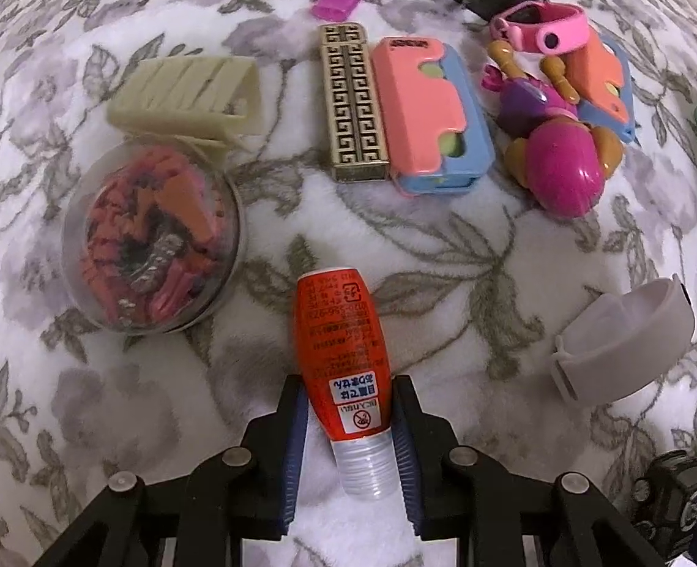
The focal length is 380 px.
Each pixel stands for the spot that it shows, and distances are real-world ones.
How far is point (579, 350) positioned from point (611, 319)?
0.020 m

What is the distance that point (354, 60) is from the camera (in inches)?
5.45

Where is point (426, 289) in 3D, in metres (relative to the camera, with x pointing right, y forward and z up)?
(0.028, 0.135, -0.002)

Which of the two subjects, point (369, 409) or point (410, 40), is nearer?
point (369, 409)

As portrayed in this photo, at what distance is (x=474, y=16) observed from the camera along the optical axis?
0.165m

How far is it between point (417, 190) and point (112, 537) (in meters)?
0.140

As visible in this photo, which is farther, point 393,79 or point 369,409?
point 393,79

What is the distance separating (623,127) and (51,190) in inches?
11.24

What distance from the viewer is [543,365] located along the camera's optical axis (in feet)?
0.426

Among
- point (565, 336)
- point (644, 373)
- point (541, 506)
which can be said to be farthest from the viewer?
point (565, 336)

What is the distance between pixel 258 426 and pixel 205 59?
0.117 metres

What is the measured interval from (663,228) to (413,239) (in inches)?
5.43

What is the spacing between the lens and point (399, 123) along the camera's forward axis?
12.8 centimetres

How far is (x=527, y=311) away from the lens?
0.134m

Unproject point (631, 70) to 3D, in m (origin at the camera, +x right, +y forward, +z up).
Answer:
(0.184, 0.162, 0.139)

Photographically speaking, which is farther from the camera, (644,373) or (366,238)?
(366,238)

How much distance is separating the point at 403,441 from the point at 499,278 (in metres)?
0.075

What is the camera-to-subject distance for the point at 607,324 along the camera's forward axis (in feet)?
0.380

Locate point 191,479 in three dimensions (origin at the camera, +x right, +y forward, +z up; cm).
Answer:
(-3.3, 6.7, -4.1)

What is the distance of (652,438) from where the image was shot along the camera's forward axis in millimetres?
122

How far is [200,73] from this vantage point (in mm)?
103

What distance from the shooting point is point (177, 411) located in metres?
0.125

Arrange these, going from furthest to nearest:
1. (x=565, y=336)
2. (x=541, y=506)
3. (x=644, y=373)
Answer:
(x=565, y=336) > (x=644, y=373) > (x=541, y=506)
